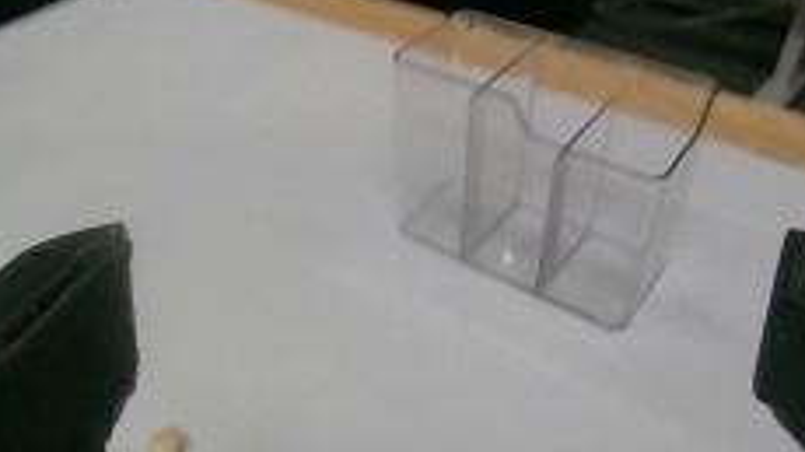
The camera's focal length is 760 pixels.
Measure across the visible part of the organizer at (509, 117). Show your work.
Real size ≈ 11.3 cm
Opposite edges: (498, 273), (565, 41)
Size in pixels = √((565 − 498)² + (273 − 41)²) = 241 px
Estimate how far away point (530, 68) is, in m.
0.355
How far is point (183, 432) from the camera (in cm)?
31.1
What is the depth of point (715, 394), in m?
0.317
